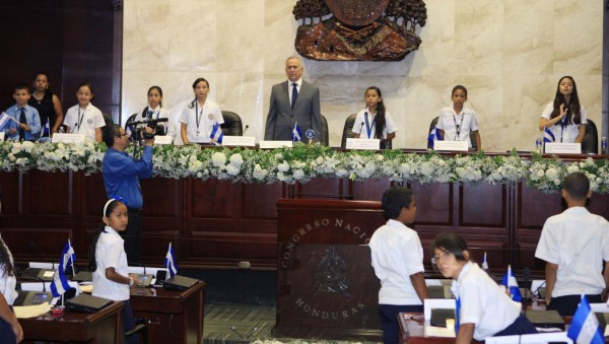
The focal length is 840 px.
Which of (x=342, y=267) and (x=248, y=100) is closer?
(x=342, y=267)

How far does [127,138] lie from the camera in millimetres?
7906

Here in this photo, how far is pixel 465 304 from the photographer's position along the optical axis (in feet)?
13.0

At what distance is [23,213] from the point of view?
930cm

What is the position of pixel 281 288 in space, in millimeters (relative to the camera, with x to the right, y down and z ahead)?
(-182, 928, 6680)

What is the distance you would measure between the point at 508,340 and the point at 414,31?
30.0 feet

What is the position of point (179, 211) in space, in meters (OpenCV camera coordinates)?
(-1.37, 0.43, 9.20)

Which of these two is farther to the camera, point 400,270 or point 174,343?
point 174,343

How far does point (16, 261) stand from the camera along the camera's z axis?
28.5 feet

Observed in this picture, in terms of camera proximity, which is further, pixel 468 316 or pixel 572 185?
pixel 572 185

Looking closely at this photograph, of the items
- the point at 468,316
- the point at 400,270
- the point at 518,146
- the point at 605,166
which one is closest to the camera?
the point at 468,316

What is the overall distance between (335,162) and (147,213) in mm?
2213

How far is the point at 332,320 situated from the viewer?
21.5 feet

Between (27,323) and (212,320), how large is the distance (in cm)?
291

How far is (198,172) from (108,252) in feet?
10.8

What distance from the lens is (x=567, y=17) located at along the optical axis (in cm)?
1229

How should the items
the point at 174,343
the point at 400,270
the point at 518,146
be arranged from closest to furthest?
the point at 400,270
the point at 174,343
the point at 518,146

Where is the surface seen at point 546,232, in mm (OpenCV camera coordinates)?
(1545, 389, 5363)

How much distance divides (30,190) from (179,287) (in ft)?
12.7

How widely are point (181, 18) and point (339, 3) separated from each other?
249cm

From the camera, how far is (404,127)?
12625 millimetres

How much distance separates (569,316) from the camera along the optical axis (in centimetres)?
516

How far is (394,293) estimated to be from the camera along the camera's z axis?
513 cm
